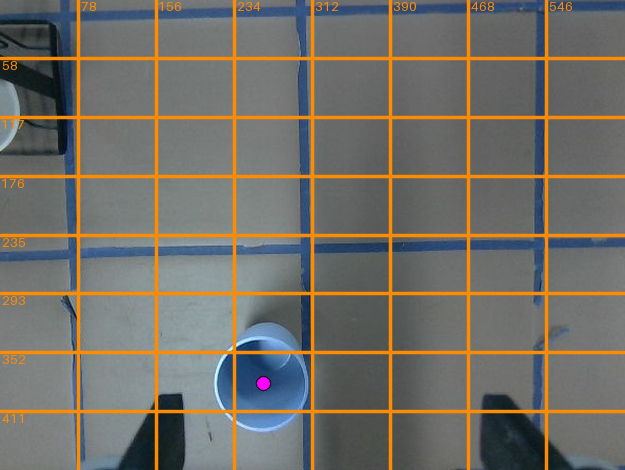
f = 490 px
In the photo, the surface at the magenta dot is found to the left of the gripper.
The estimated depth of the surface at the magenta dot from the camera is 49.1 centimeters.
